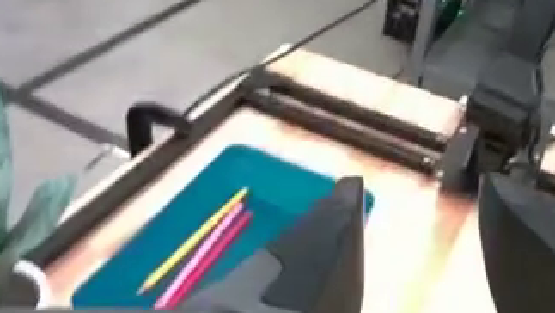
(1) Camera distance of the point at <48, 262>?
Solution: 0.616 m.
(2) does the point at <516, 312> exceed 0.2 m in distance from the camera
Solution: No.
(3) Is the point at <167, 267> nearer the camera than the point at <198, 62>, or is it the reverse?
Solution: The point at <167, 267>.
(4) What is the depth value of the point at <14, 57>?
Solution: 2.442 m.
(5) Depth estimate for the point at <406, 227>, please.
Solution: 0.663 m.
(6) How far does the point at <516, 312> sit from the point at <14, 57>?
Solution: 2.639 m.
(7) Work out how far the point at <397, 198> is from the camera's viewpoint.
Solution: 0.699 m.
